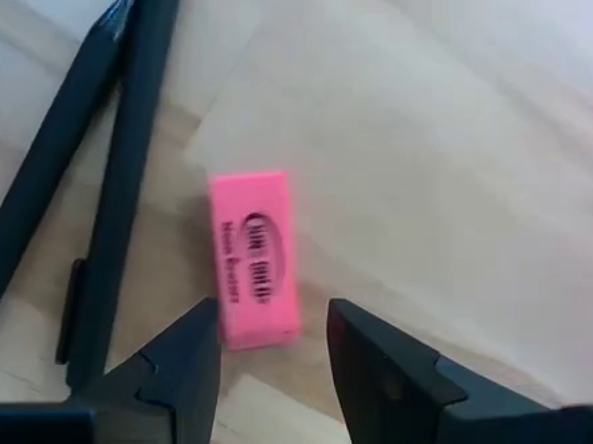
Q: What's the distance from the claw tips to the pink eraser in cm? Reply in plain English.
A: 2 cm away.
